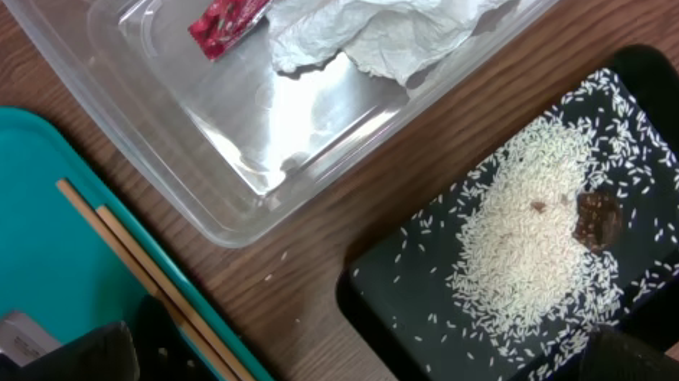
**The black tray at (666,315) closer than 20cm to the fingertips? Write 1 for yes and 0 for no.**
0

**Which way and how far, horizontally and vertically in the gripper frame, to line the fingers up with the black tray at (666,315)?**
right: 23.0cm; down: 16.5cm

